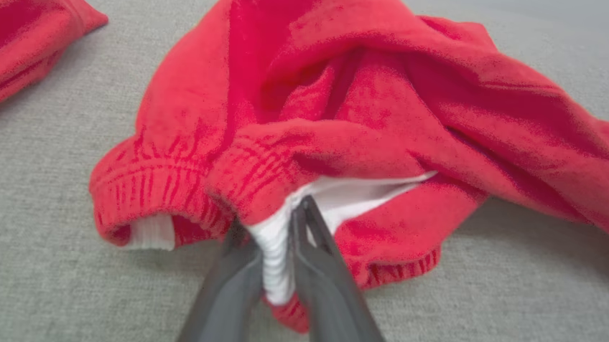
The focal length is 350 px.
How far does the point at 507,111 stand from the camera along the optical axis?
133 millimetres

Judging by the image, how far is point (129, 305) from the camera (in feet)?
0.397

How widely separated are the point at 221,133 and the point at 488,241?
127 mm

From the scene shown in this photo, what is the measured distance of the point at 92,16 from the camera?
0.225 m

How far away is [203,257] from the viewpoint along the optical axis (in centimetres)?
13.6

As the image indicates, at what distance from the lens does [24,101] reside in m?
0.172

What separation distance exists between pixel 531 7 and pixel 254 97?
30.61 inches

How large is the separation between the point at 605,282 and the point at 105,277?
21.0 centimetres

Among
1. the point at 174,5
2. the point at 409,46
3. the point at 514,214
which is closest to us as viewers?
the point at 409,46

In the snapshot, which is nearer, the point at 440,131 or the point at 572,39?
the point at 440,131

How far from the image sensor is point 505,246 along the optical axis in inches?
6.31

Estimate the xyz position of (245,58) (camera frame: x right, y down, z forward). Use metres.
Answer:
(-0.024, -0.047, 0.146)

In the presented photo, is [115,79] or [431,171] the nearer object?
[431,171]

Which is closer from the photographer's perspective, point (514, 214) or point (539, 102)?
point (539, 102)

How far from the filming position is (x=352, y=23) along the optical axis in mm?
130

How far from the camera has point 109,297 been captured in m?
0.121

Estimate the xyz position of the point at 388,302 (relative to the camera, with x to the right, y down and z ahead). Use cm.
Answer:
(3.2, 5.1, 13.6)

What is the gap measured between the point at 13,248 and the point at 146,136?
0.075 meters

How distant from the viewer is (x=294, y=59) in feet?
0.459

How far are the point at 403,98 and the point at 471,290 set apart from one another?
0.270ft

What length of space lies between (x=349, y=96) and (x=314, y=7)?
0.039m

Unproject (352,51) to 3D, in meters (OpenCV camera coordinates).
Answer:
(0.019, -0.046, 0.138)

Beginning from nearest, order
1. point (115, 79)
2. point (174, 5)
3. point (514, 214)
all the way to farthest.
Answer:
point (514, 214), point (115, 79), point (174, 5)
